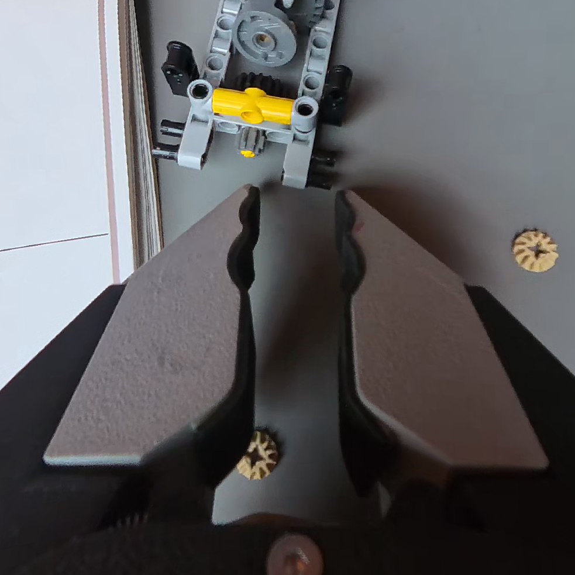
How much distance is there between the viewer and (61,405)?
0.07m

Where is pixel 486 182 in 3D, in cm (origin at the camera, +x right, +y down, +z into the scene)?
(6.5, -3.5, 14.8)

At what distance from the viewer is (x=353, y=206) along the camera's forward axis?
0.12 meters

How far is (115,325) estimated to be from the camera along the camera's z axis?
87 mm

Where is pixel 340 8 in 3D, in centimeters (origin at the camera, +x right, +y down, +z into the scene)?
(1.9, -10.2, 16.0)

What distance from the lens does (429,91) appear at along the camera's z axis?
154 mm

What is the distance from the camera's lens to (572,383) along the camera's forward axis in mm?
75

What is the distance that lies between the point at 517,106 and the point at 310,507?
142mm

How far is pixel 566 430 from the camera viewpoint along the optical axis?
6.9 cm

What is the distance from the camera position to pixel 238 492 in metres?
0.14

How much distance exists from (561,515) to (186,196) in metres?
0.13

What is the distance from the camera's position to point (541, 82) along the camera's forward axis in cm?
15.0

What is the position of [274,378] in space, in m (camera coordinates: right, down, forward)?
(-0.004, 0.026, 0.147)

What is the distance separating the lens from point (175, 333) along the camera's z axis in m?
0.09
